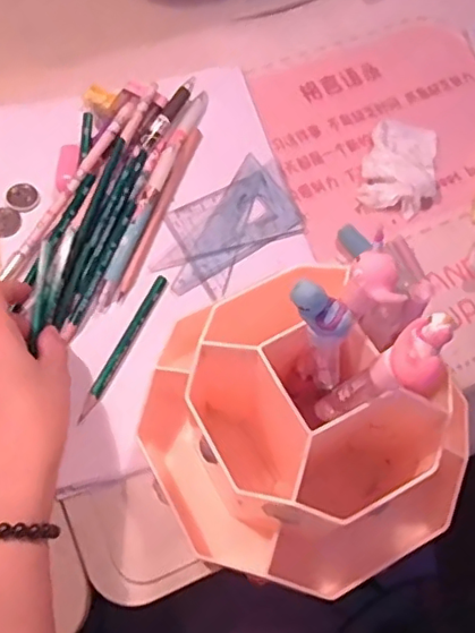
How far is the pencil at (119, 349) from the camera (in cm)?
41.9
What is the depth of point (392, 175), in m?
0.47
